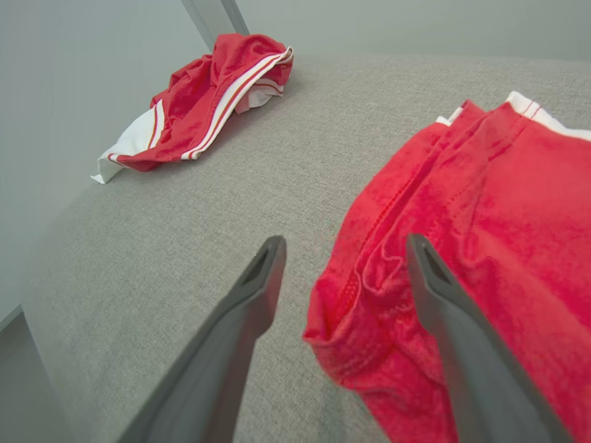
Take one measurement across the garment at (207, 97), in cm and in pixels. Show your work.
Actual size ≈ 27.3 cm
Endpoints: (96, 180), (280, 43)
Apparent size = √((280 − 96)² + (180 − 43)²) = 229 px
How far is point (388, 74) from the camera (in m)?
0.311
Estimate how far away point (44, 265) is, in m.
0.308
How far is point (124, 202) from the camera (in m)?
0.316
